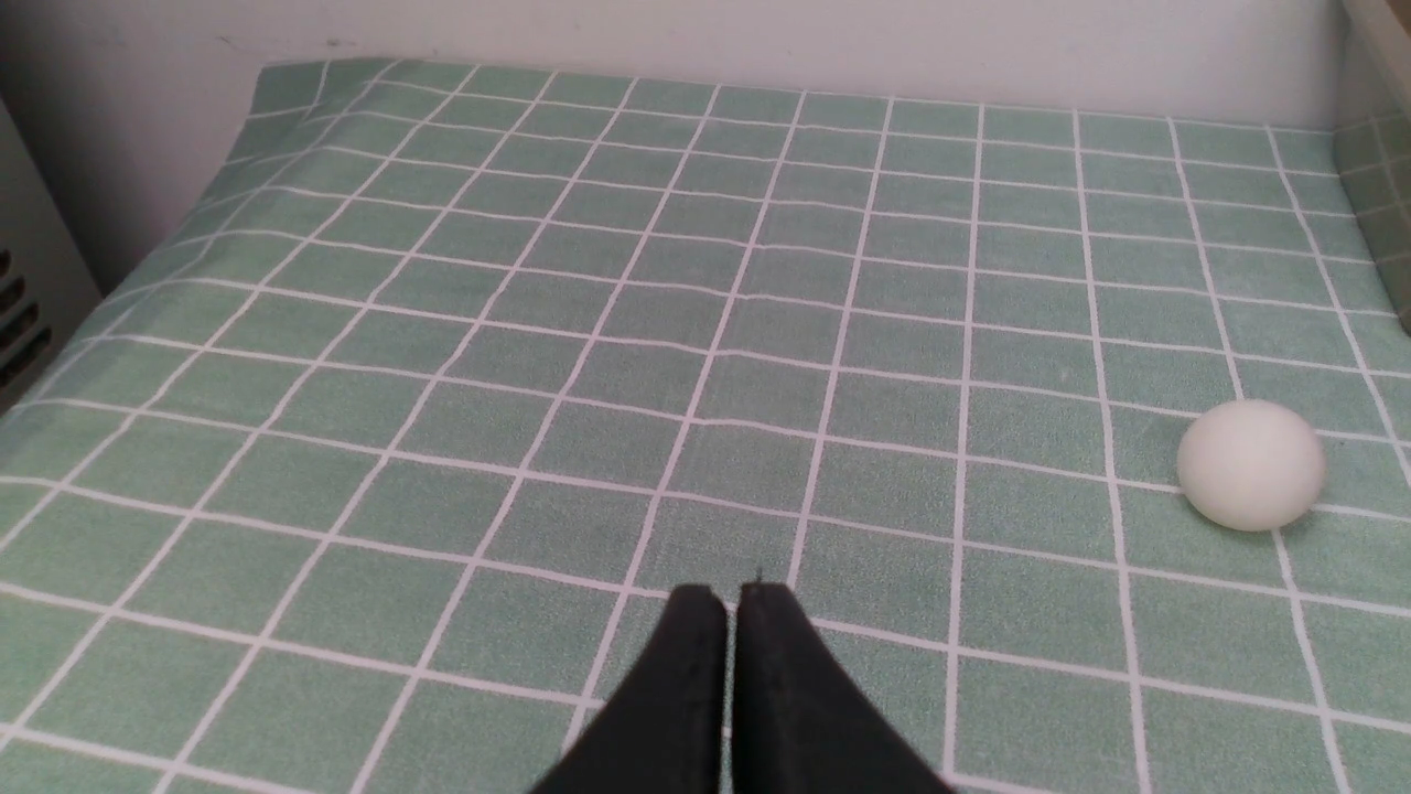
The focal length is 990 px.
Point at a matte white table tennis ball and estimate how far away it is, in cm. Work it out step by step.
Pixel: (1251, 464)
Endpoints: (1251, 399), (1251, 530)
Span in pixels = 530 - 399 = 131 px
Actual span ~ 3.8 cm
Distance from the camera = focal length * actual span / span in pixels = 990 * 3.8 / 131 = 28.7 cm
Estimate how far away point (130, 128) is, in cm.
61.8
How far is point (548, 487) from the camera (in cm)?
31.0
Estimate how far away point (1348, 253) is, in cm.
40.3
